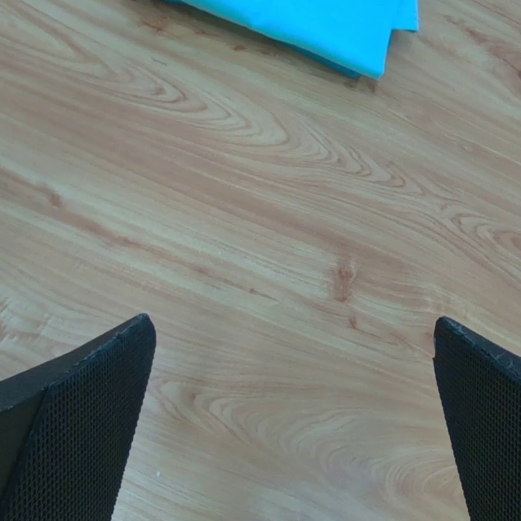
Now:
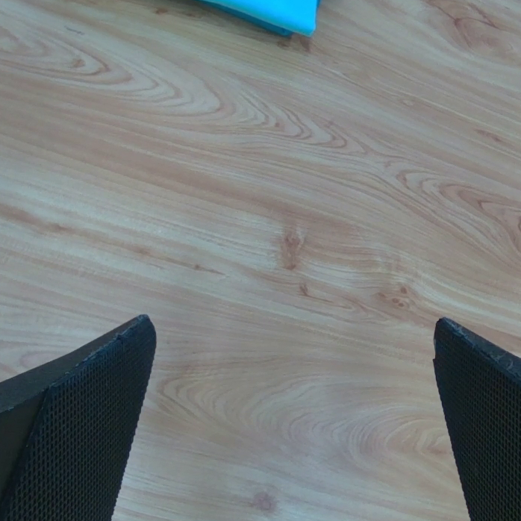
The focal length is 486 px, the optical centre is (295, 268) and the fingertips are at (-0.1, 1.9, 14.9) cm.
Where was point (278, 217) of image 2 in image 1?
[333, 249]
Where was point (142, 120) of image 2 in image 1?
[212, 147]
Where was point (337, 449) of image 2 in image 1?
[373, 486]
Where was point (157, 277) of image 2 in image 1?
[214, 297]
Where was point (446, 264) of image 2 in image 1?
[496, 310]
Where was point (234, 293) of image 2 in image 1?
[285, 320]
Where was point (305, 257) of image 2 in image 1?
[357, 291]
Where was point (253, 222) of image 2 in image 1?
[309, 252]
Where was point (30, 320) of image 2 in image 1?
[92, 326]
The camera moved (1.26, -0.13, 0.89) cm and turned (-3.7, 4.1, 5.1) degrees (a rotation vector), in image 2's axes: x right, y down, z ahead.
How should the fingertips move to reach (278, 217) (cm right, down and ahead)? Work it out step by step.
Match in image 1: (333, 249)
Lens distortion: small
Without the rotation = (333, 249) rotated by (3.7, -4.1, -5.1) degrees = (295, 216)
Parallax in x = 295 - 278 = 17 px
Pixels from centre = 295 - 295 = 0 px
Depth = (focal length * move right - pixels from centre * move ahead) / parallax = (486 * 1.26 - 0 * 0.89) / 17 = (612.36 - 0) / 17 = 612.36 / 17 = 36.0 cm
Right of the camera = (x - centre x) * depth / focal length = (278 - 295) * 36.0 / 486 = -1.3 cm
Down from the camera = (y - centre y) * depth / focal length = (217 - 268) * 36.0 / 486 = -3.8 cm
Offset = (right, down, depth) - fingertips = (-1.3, -3.8, 36.0) - (-0.1, 1.9, 14.9) = (-1.2, -5.7, 21.1) cm
Is that point where the fingertips would close? no
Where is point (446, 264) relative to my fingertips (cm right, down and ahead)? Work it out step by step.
Match in image 1: (496, 310)
Lens distortion: small, but the parallax is too slight for a reliable depth
Depth by eye ~ 38.4 cm
Right of the camera = (x - centre x) * depth / focal length = (446 - 295) * 38.4 / 486 = 11.9 cm
Down from the camera = (y - centre y) * depth / focal length = (264 - 268) * 38.4 / 486 = -0.3 cm
Offset = (right, down, depth) - fingertips = (11.9, -0.3, 38.4) - (-0.1, 1.9, 14.9) = (12.0, -2.2, 23.5) cm
Is that point where the fingertips would close? no
